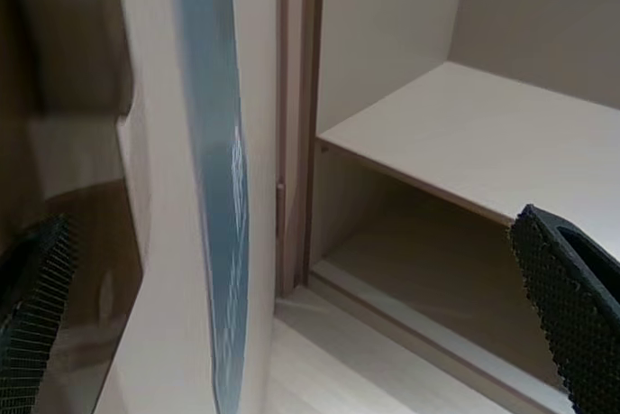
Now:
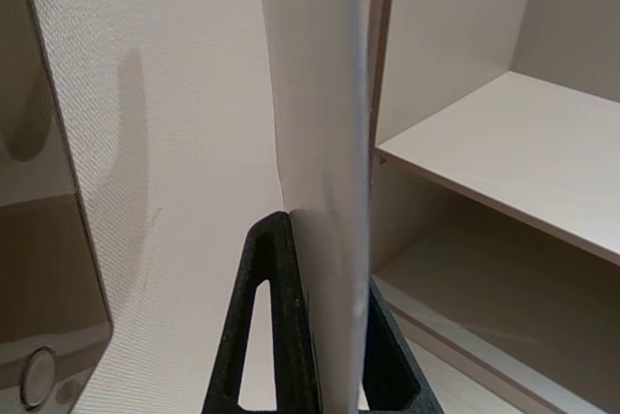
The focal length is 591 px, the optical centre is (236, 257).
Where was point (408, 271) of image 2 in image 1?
[356, 255]
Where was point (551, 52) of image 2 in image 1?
[483, 43]
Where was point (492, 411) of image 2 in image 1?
[436, 384]
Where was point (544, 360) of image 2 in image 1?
[483, 333]
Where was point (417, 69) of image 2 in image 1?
[353, 60]
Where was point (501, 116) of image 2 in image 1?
[436, 104]
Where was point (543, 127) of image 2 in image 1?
[475, 114]
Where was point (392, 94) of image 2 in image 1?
[329, 84]
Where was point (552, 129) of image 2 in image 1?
[483, 115]
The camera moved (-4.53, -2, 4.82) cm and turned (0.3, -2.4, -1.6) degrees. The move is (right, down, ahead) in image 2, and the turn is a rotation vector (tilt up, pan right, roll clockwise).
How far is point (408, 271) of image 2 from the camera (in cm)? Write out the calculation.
Same point in image 1: (356, 255)
Lens distortion: small
With the camera's turn undone = (356, 255) rotated by (-0.3, 2.4, 1.6) degrees = (382, 262)
Parallax in x = 382 − 408 = -26 px
Pixels from centre = 382 − 236 = 146 px
Depth = (focal length × move right − pixels from centre × move ahead) ÷ parallax = (591 × (-4.53) − 146 × 4.82) ÷ (-26) = (-2677.23 − 703.72) ÷ (-26) = -3380.95 ÷ (-26) = 130.0 cm
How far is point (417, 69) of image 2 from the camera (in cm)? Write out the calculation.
Same point in image 1: (353, 60)
Lens distortion: small
With the camera's turn undone = (353, 60) rotated by (-0.3, 2.4, 1.6) degrees = (384, 65)
Parallax in x = 384 − 417 = -33 px
Pixels from centre = 384 − 236 = 148 px
Depth = (focal length × move right − pixels from centre × move ahead) ÷ parallax = (591 × (-4.53) − 148 × 4.82) ÷ (-33) = (-2677.23 − 713.36) ÷ (-33) = -3390.59 ÷ (-33) = 102.7 cm
